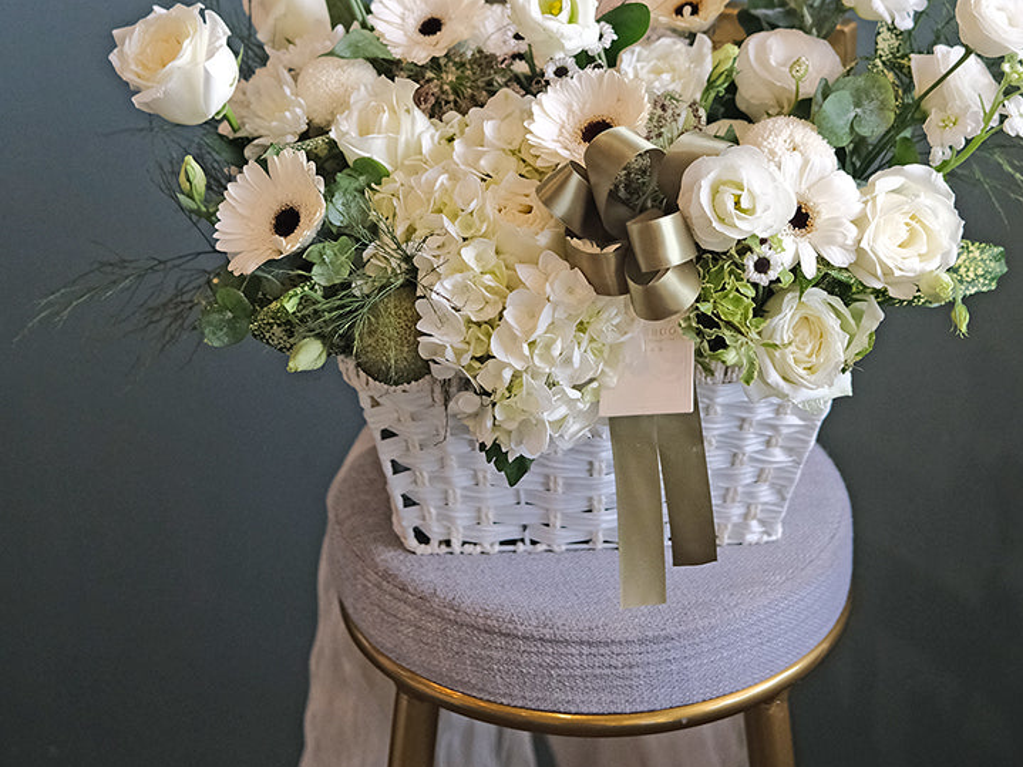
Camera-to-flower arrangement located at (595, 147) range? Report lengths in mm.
1114

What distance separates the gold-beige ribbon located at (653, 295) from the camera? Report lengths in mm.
1112

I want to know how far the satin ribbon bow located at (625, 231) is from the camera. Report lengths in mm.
1128

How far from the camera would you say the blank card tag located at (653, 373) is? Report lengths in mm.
1170

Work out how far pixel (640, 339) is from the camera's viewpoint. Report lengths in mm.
1167

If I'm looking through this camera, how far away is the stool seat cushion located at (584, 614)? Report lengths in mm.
1225

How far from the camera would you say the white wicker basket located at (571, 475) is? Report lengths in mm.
1255

